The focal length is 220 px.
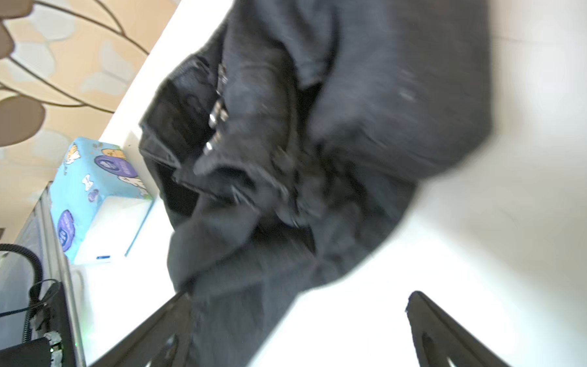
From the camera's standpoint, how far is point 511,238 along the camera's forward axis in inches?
4.98

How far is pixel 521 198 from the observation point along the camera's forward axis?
127 millimetres

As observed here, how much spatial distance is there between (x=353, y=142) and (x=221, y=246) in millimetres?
112

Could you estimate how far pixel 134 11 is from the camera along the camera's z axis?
0.397 metres

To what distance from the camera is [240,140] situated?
4.69 inches

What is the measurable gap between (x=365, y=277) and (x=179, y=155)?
149 millimetres

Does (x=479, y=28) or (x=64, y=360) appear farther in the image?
(x=64, y=360)

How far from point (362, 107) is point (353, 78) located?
0.015 metres

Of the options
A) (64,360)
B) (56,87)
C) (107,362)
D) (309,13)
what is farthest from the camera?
(56,87)

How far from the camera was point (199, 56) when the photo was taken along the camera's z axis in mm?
135

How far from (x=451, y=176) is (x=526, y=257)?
0.056 meters

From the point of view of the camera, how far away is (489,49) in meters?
0.144

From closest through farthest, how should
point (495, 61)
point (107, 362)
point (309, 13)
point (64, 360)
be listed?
point (107, 362), point (309, 13), point (495, 61), point (64, 360)

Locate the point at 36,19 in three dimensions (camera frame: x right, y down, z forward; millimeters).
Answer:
(-396, -237, 343)

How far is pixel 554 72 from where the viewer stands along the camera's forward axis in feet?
0.419

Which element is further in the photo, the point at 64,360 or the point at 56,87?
the point at 56,87

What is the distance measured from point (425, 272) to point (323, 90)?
126 millimetres

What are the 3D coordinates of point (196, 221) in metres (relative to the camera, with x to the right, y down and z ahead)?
(-0.070, 0.026, 0.161)

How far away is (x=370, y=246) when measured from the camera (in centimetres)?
15.9

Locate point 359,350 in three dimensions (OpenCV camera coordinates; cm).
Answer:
(4.6, 10.8, 15.3)

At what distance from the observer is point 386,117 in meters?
0.105

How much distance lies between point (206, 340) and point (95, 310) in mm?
260
